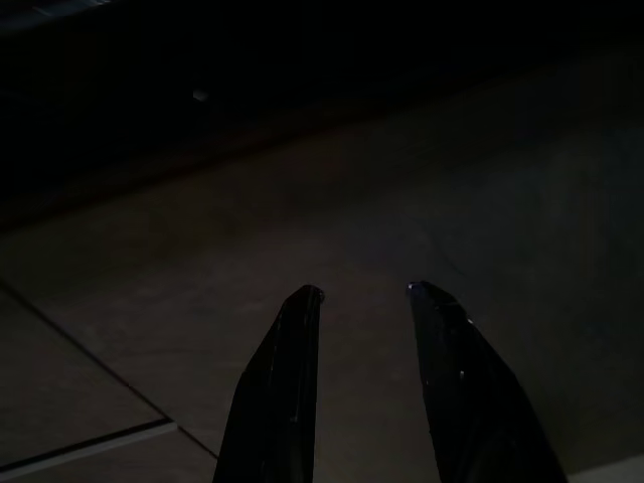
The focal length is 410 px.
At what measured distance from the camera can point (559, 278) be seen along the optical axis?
0.282m

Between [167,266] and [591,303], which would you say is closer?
[167,266]

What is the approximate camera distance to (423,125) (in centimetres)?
18.1

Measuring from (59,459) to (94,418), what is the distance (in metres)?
0.068

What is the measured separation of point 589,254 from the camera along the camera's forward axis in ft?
0.884

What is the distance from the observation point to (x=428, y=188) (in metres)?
0.208

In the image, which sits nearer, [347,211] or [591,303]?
[347,211]

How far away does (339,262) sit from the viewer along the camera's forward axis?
23.1 centimetres

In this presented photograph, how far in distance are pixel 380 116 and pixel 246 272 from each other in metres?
0.109

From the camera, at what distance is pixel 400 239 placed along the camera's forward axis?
0.751 ft

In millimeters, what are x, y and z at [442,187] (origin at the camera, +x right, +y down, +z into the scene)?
(59, -26, 209)

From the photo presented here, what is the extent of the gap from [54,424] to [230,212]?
0.228 m

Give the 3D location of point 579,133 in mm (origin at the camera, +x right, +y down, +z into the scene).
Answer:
(123, -51, 200)

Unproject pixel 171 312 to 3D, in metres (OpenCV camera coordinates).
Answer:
(-0.090, 0.043, 0.236)

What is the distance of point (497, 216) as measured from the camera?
23.1cm

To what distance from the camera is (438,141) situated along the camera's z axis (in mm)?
189

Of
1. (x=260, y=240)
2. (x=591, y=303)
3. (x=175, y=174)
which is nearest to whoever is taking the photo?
(x=175, y=174)

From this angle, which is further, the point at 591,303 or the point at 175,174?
the point at 591,303

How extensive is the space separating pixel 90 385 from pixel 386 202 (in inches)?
9.01

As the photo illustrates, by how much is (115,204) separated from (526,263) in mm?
239

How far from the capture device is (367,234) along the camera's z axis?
0.222 meters

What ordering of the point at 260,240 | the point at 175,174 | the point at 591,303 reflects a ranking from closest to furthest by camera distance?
the point at 175,174
the point at 260,240
the point at 591,303

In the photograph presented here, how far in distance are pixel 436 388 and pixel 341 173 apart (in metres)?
0.127
